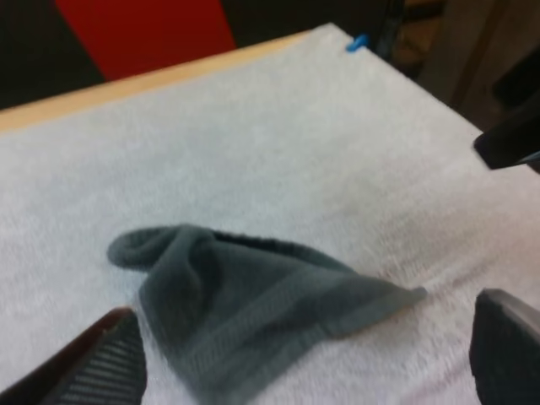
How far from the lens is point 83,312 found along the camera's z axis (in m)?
0.463

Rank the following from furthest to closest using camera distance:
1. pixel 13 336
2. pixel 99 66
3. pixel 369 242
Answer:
pixel 99 66 → pixel 369 242 → pixel 13 336

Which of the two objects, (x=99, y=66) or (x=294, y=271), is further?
(x=99, y=66)

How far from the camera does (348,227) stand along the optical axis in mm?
583

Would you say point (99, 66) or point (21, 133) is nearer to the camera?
point (21, 133)

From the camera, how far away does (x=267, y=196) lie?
1.962 feet

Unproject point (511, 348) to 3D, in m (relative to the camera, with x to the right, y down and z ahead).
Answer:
(0.037, 0.022, 0.083)

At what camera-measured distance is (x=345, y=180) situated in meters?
0.636

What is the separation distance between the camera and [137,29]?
101.2cm

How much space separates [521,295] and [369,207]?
188mm

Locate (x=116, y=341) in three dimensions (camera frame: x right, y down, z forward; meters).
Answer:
(-0.027, 0.022, 0.086)

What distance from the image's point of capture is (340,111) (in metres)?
0.736

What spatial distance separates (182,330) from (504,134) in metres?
0.311

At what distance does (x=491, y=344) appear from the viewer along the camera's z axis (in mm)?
90

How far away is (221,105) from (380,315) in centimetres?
36.2

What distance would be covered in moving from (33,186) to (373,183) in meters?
0.390

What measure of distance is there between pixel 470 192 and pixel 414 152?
91 millimetres

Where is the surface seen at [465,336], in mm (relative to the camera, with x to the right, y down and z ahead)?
(182, 122, 506)

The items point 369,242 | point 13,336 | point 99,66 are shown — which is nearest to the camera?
point 13,336

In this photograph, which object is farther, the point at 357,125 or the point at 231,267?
the point at 357,125

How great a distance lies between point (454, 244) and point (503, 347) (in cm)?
53.0

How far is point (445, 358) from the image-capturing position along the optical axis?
1.596ft

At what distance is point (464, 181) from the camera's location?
2.191 feet
